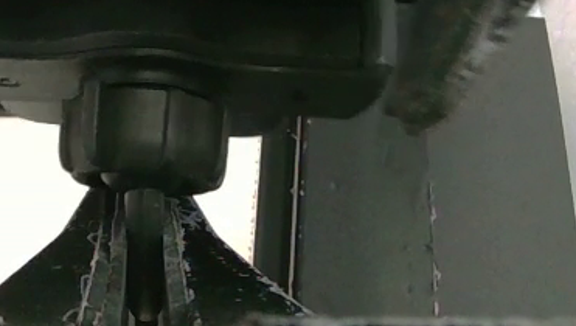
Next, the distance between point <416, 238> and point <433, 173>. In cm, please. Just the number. 3.4
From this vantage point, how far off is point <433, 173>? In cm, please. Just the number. 34.0
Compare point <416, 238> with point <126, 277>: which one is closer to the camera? point <126, 277>
